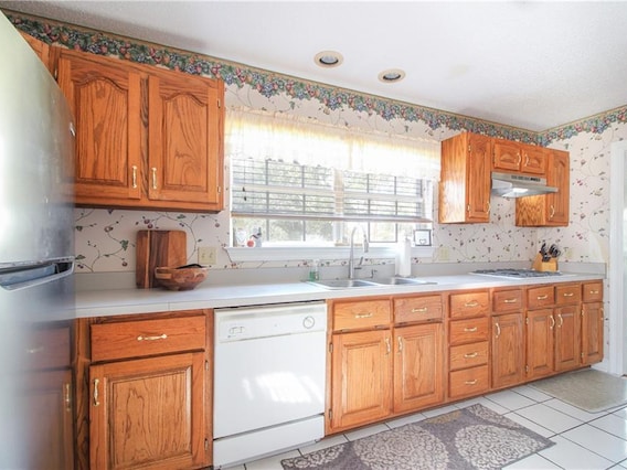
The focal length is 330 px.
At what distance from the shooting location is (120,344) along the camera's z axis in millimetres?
1514

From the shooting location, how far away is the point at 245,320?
68.1 inches

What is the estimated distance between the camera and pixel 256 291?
1939 mm

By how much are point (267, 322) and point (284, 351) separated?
0.62ft

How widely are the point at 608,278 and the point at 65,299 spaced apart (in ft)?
13.5

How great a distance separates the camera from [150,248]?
2.09m

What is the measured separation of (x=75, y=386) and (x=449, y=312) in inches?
85.5

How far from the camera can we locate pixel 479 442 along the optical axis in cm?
194

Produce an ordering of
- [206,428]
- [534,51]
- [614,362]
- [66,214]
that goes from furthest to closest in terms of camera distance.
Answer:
1. [614,362]
2. [534,51]
3. [206,428]
4. [66,214]

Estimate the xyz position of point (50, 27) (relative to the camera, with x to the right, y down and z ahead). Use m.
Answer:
(-1.49, -1.18, 1.94)

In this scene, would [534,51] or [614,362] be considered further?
[614,362]

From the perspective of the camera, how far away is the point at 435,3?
1.69 meters

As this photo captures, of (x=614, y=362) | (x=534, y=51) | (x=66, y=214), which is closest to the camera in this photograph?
(x=66, y=214)

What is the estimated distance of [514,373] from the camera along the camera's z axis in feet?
8.52

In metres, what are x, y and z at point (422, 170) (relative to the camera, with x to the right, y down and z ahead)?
(0.98, -0.58, 2.93)

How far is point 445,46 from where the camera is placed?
205 centimetres

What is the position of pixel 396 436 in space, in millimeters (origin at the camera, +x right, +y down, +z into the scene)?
(517, 1244, 2028)

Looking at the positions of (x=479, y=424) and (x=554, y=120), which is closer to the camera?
(x=479, y=424)

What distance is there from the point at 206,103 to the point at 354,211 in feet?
4.68

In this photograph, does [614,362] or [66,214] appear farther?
[614,362]

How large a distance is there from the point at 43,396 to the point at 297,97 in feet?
7.43

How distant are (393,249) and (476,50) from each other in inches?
60.7

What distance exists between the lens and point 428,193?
10.1ft
